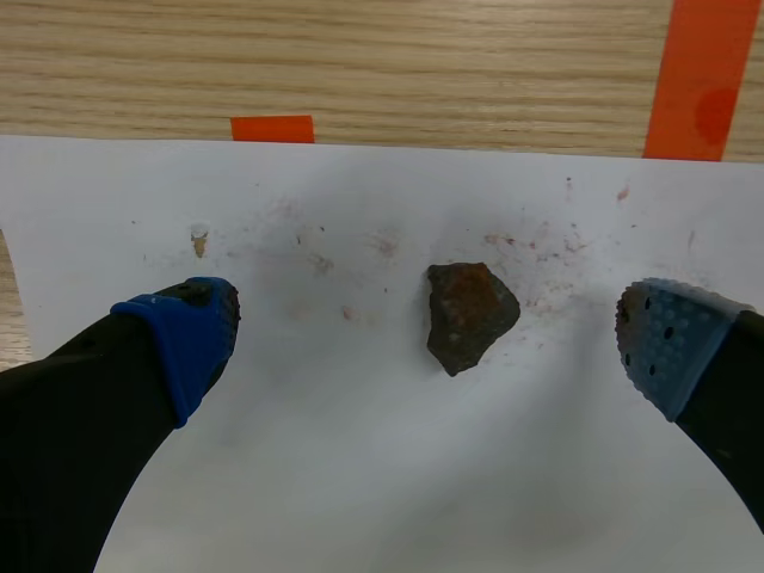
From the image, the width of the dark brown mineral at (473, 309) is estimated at 2.2 centimetres.
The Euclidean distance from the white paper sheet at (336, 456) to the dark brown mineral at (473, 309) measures 6.7 centimetres.
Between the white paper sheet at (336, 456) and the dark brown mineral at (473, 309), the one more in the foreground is the dark brown mineral.
